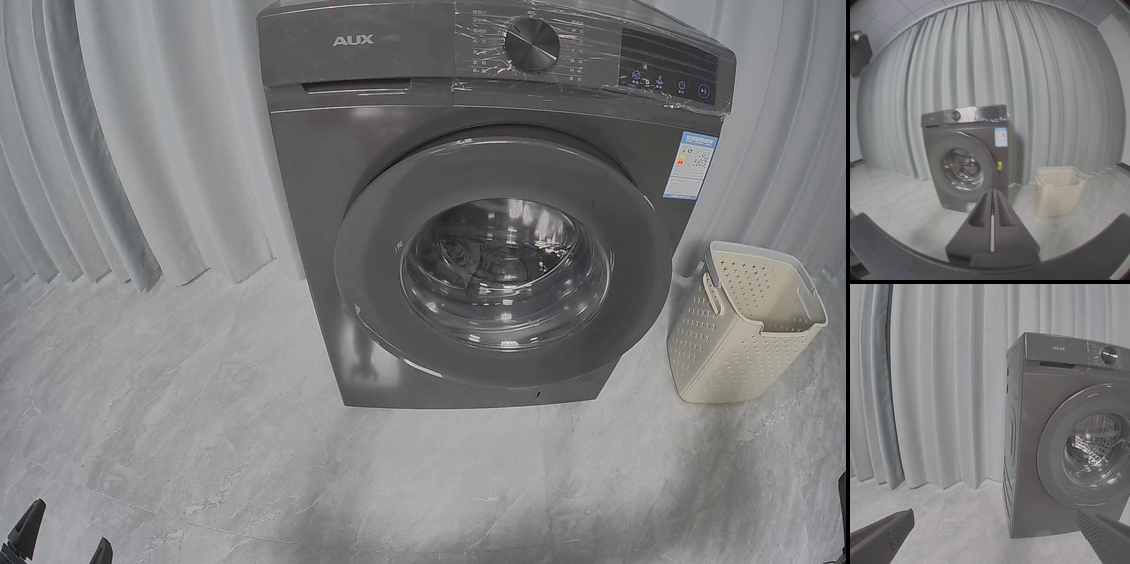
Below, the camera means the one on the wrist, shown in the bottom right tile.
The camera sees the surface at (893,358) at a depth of 82.0cm.
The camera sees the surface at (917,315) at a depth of 83.0cm.
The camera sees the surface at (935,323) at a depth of 81.1cm.
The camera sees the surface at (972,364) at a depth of 88.6cm.
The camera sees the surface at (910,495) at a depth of 99.7cm.
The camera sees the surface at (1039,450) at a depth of 55.2cm.
